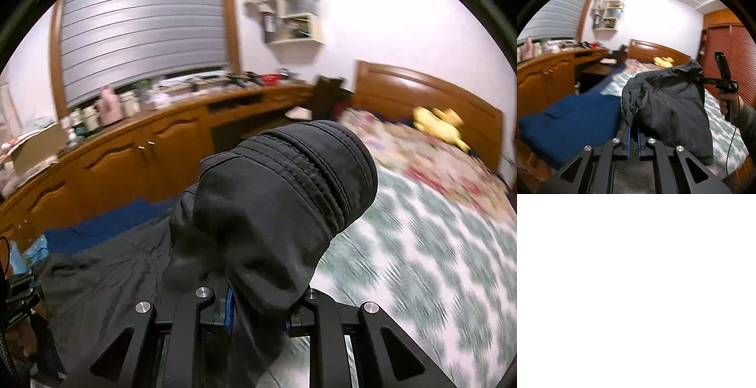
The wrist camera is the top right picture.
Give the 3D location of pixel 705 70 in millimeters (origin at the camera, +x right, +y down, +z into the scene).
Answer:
(1334, -558, 1254)

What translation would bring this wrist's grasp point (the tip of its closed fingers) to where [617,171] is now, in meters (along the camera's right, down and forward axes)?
(-0.042, 0.150, 0.057)

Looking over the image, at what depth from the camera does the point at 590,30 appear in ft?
4.213

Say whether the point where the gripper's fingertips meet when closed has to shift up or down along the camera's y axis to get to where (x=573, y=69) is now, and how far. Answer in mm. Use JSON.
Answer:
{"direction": "up", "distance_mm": 375}

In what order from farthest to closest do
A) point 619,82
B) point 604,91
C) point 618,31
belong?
1. point 618,31
2. point 619,82
3. point 604,91

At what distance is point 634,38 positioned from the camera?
1.602 meters

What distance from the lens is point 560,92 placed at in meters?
0.674

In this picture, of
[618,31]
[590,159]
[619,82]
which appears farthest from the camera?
[618,31]

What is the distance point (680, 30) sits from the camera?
4.550 feet

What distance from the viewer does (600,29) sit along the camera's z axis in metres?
1.349

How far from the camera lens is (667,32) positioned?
1461 mm

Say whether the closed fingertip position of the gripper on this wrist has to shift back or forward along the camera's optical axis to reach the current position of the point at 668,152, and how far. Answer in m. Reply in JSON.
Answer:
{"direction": "back", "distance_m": 0.066}

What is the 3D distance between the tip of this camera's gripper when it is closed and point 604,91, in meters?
0.493

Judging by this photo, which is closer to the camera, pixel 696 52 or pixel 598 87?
pixel 598 87

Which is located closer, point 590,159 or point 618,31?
point 590,159

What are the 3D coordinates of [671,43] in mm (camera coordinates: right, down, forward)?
(796, -1227, 1581)

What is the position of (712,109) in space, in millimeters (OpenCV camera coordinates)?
(746, 84, 638)

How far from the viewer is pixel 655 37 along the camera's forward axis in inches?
61.37

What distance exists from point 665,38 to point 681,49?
45.3 centimetres

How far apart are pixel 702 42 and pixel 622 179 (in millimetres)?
2455

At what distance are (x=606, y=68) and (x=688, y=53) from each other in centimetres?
179.8

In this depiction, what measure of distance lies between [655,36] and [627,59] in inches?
33.16

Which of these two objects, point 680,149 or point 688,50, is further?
point 688,50

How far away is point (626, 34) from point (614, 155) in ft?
6.783

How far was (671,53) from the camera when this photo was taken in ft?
5.371

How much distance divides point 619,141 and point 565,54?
0.944 m

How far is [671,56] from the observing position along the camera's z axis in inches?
65.29
